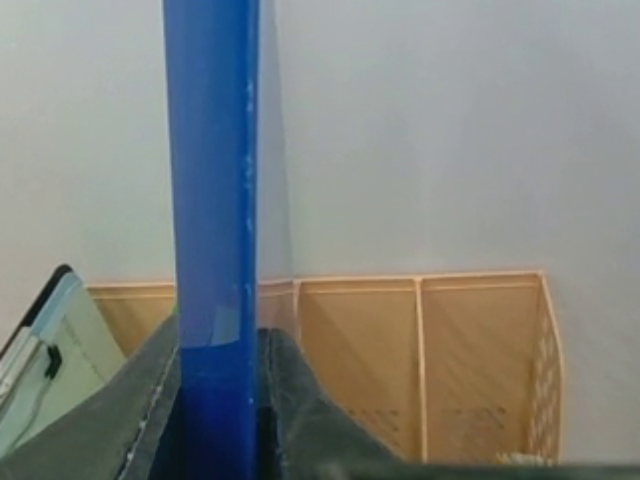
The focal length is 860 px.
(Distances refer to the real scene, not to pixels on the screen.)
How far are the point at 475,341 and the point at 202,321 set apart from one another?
1.734 ft

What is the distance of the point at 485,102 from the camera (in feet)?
1.629

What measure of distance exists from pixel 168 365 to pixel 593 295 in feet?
1.687

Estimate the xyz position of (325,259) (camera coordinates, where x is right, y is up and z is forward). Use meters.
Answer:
(0.003, -0.013, 0.576)

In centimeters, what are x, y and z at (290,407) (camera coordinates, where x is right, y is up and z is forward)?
(-0.4, -2.0, 10.0)

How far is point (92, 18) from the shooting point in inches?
18.67

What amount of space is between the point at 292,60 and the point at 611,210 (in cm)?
22.0

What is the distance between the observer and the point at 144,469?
84 millimetres

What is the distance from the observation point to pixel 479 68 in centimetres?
48.3

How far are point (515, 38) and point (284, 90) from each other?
0.430 feet

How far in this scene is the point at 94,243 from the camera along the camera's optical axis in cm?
57.7

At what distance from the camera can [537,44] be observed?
18.60 inches

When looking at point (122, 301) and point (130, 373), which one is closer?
point (130, 373)

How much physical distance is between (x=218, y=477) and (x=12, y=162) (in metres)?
0.474

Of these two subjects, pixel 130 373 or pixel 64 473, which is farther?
pixel 130 373

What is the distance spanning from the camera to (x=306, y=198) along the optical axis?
545mm

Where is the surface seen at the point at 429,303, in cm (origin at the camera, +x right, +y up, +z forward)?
(7.3, -4.3, 58.6)

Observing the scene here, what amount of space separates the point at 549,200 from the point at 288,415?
467mm

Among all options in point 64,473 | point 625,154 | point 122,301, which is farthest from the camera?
point 122,301

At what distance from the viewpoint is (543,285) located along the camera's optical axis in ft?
1.857

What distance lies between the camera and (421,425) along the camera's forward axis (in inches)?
23.67

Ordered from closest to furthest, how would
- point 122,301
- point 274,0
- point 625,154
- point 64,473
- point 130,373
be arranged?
1. point 64,473
2. point 130,373
3. point 274,0
4. point 625,154
5. point 122,301

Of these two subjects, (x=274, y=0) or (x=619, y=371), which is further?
(x=619, y=371)
